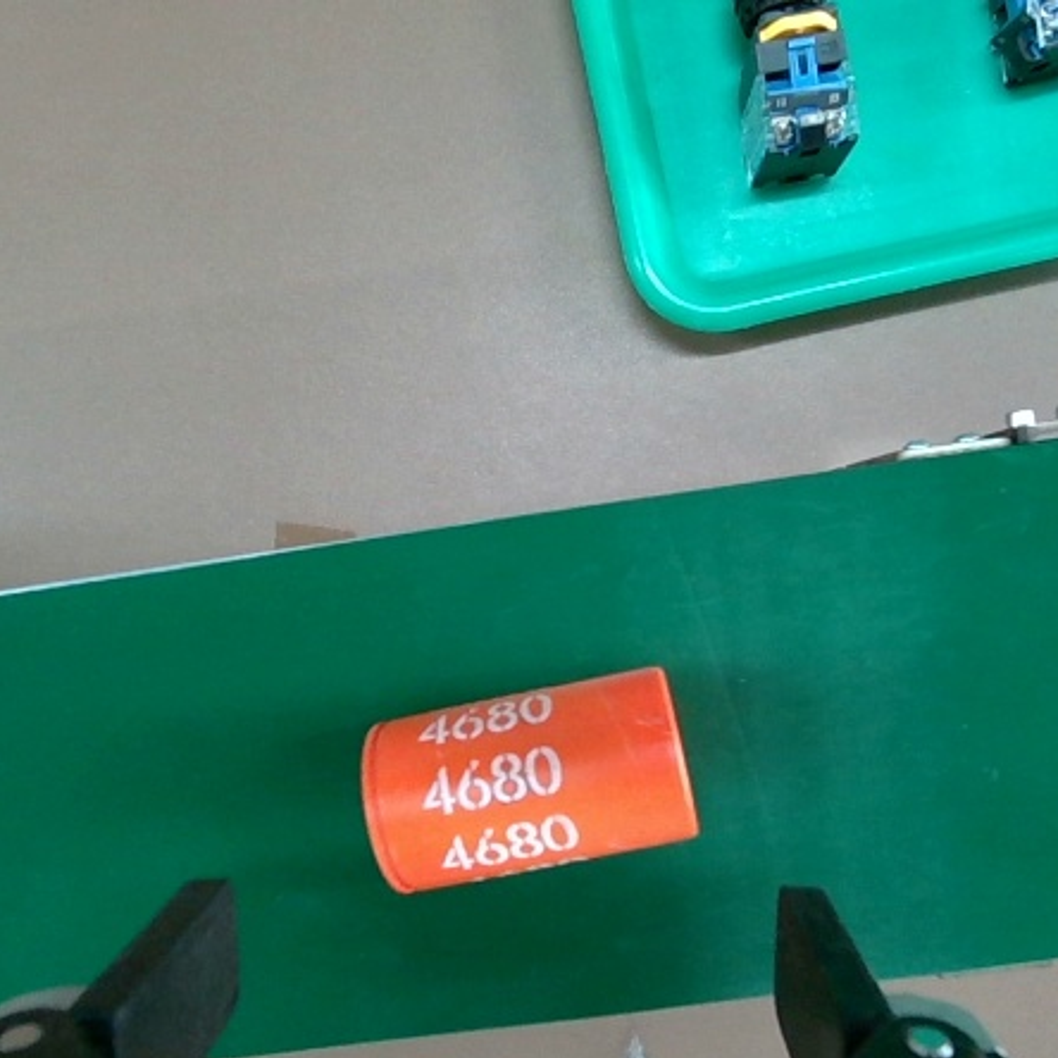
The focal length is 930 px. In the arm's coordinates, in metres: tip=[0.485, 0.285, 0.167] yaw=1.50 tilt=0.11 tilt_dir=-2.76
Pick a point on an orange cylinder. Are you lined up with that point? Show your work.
Orange cylinder: pixel (534, 780)
Where the gripper would land: (530, 853)
Offset right in the picture ≈ 0.001 m
Offset up in the picture ≈ 0.016 m
Picture right, in the arm's axes = (cos(yaw), sin(yaw)) = (cos(1.50), sin(1.50)) = (0.071, 0.997)
Picture up, in the arm's axes = (-sin(yaw), cos(yaw)) = (-0.997, 0.071)
Move = offset right × picture right + offset up × picture up = 0.001 × (0.071, 0.997) + 0.016 × (-0.997, 0.071) = (-0.016, 0.002) m
New position = tip + move = (0.485, 0.285) + (-0.016, 0.002) = (0.469, 0.287) m
Length of the move = √((-0.016)² + 0.002²) = 0.016 m
Lined up (within 0.02 m)? 0.016 < 0.02, so yes
